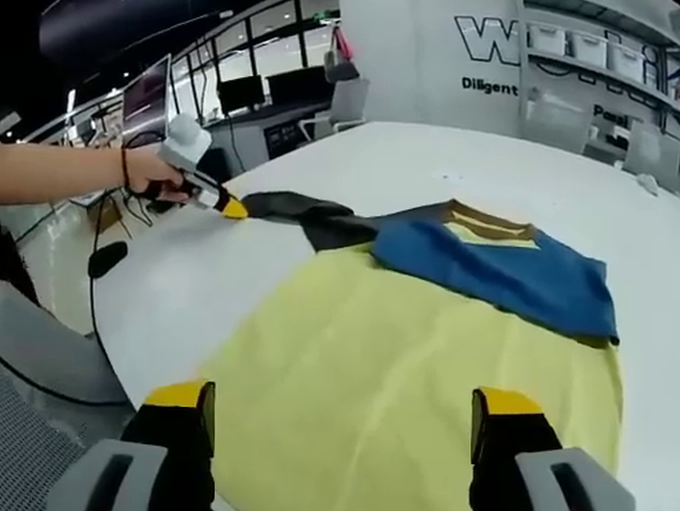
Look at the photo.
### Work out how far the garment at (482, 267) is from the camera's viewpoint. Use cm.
27.2 cm

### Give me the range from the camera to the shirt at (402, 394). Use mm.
183 mm

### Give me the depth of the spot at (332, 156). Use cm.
69.8 cm

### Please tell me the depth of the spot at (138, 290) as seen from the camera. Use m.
0.326 m

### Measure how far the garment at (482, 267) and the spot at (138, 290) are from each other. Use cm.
44.4 cm

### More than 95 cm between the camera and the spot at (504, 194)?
no

